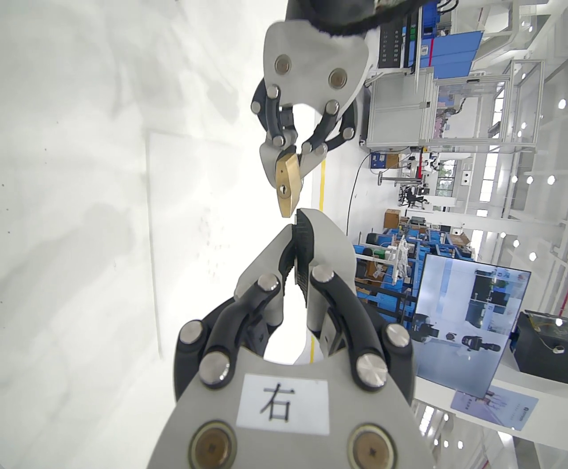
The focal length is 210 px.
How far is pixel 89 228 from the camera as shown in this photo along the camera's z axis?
0.202m

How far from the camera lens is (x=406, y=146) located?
2.913m

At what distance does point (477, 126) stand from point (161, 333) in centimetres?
407.6

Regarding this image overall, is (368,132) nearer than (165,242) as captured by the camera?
No

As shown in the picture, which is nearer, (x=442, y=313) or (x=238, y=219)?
(x=238, y=219)

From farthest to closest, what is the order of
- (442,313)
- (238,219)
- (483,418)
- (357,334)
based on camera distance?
(483,418) → (442,313) → (238,219) → (357,334)

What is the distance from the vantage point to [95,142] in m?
0.193

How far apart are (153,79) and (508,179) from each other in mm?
7983

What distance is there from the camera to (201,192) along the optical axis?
297mm

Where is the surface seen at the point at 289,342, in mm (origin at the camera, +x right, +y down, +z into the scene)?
(11, 333, 601)

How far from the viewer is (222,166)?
12.53 inches

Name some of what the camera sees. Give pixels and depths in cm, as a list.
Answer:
- silver shackle [288,190]: 16.8 cm

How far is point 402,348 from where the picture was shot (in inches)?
2.76

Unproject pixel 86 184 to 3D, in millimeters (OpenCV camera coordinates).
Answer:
(-199, -42, 194)

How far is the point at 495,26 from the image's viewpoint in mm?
4248

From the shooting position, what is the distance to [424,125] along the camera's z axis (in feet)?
8.727

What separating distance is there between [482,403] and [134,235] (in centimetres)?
387.4

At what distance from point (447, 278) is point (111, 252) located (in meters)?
2.393
